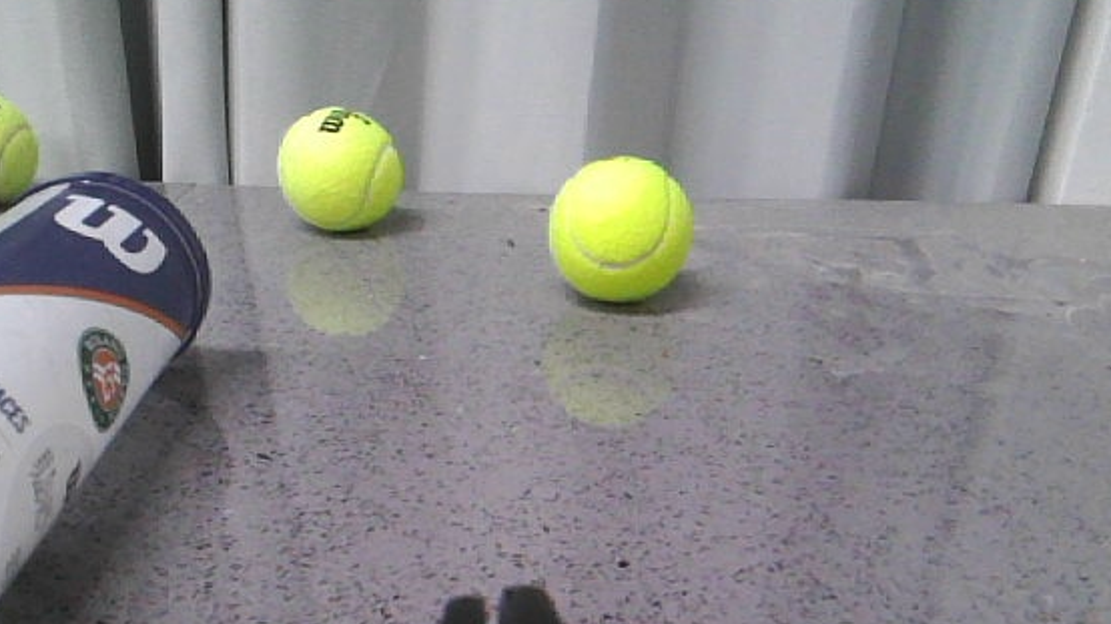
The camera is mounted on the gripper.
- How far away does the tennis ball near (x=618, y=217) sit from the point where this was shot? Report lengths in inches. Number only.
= 17.2
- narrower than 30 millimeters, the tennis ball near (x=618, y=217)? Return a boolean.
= false
